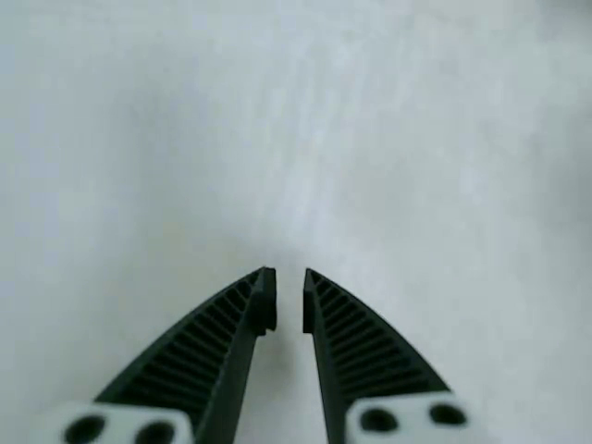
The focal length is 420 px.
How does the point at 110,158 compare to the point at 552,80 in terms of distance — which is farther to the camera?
the point at 110,158

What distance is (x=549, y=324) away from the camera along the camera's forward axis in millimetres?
129

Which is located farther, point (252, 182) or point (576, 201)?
point (252, 182)

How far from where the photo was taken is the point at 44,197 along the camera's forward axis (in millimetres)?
186

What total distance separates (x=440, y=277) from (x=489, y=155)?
0.045m

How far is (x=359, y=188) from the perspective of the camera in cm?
15.2

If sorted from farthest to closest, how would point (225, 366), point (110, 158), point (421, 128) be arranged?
point (110, 158), point (421, 128), point (225, 366)

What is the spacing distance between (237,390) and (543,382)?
0.093m

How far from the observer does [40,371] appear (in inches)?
6.68

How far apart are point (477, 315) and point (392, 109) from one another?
7.7 centimetres

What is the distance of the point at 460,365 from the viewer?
0.132 meters

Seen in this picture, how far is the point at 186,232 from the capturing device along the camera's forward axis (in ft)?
0.545

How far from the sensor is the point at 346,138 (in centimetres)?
15.6

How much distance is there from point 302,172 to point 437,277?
6.1cm

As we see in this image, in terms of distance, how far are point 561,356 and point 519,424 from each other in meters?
0.024

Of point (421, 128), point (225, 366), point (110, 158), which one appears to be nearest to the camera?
point (225, 366)

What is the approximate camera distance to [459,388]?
13.1 cm

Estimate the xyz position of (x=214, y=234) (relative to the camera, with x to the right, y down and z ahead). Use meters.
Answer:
(-0.032, 0.005, 0.163)

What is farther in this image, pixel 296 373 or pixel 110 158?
pixel 110 158

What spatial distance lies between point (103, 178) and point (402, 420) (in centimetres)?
15.8

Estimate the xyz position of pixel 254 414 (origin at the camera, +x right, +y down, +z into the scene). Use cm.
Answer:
(-1.4, 6.7, 14.4)

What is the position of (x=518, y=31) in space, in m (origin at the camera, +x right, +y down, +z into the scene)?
(0.078, -0.067, 0.147)

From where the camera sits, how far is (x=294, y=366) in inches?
5.69
